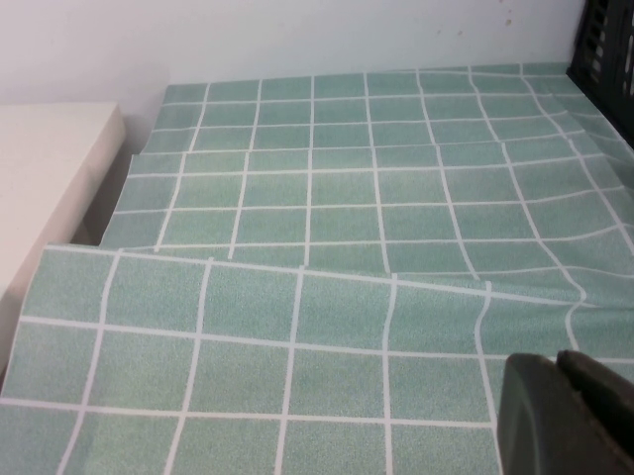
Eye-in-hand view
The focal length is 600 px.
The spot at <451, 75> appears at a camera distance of 57.1 centimeters.
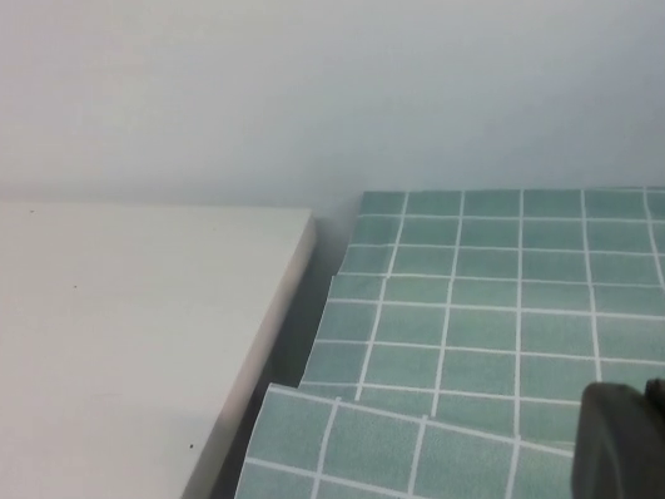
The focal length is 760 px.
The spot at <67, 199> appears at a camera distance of 78.2 centimeters.
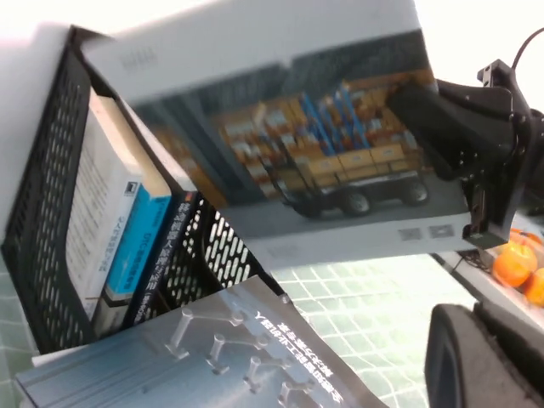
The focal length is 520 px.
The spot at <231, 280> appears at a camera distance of 64.5 centimeters.
